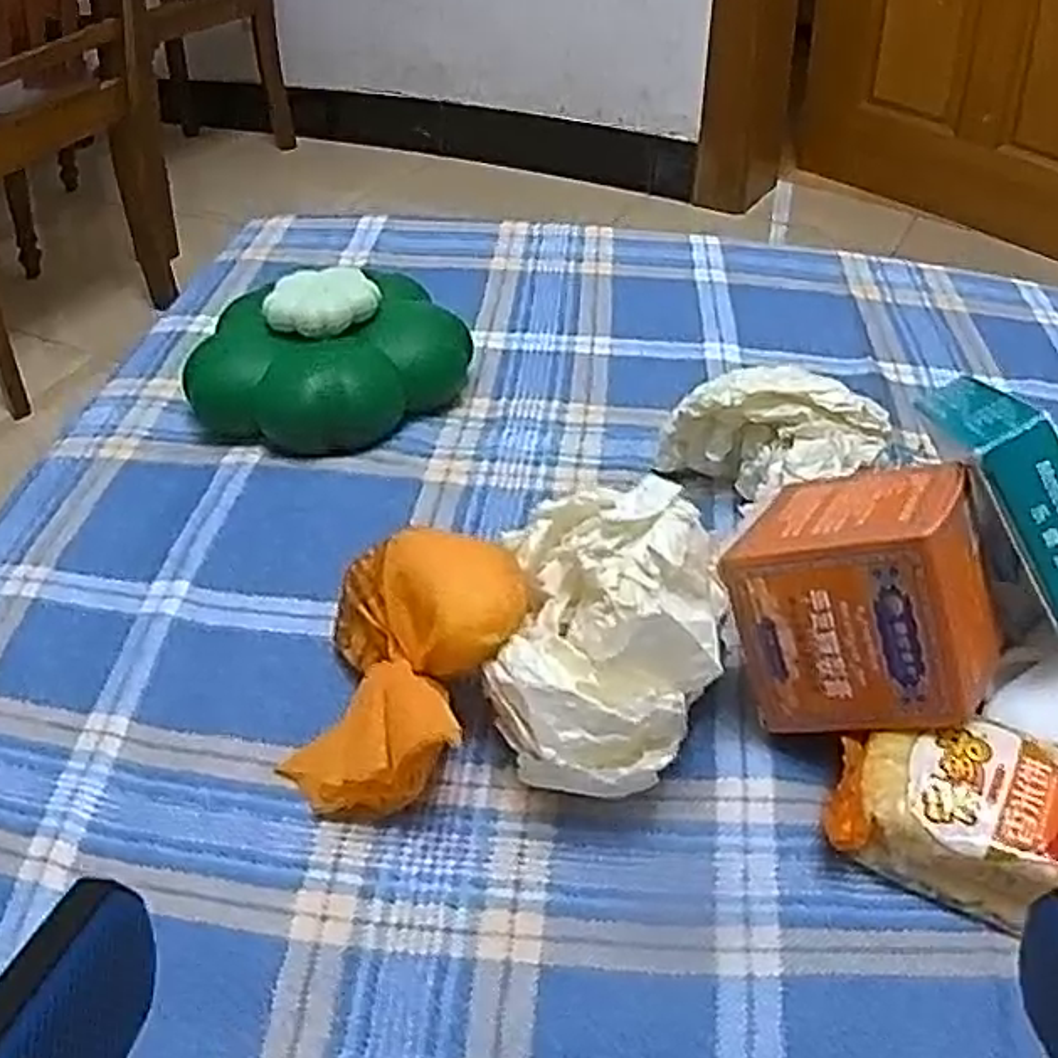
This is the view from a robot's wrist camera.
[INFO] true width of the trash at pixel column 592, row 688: 4 cm
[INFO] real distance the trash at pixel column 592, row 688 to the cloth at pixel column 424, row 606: 4 cm
